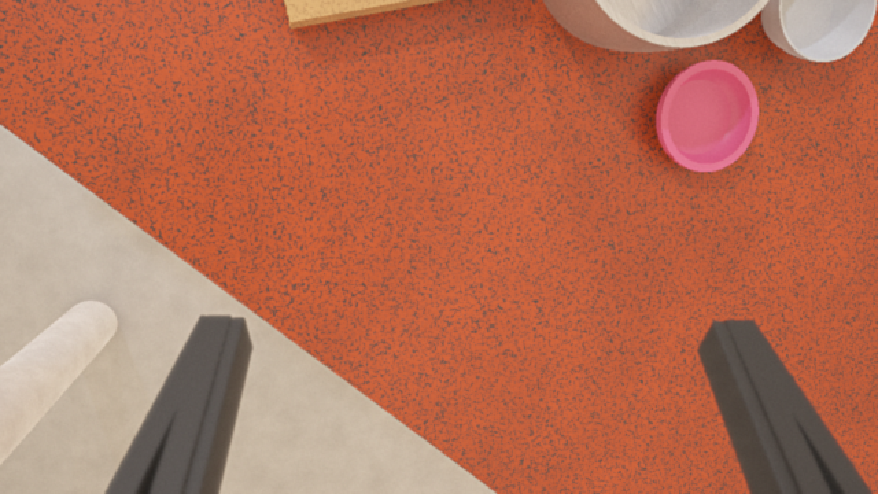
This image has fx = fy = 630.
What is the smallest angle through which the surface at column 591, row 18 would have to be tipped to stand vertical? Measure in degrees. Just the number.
1

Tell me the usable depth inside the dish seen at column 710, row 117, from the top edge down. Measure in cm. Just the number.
1.3

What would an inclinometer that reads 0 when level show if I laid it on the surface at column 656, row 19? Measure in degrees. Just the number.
0

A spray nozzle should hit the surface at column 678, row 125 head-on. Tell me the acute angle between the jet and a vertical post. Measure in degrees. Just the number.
0

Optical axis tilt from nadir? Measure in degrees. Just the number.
17

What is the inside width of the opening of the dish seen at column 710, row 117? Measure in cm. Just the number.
5.7

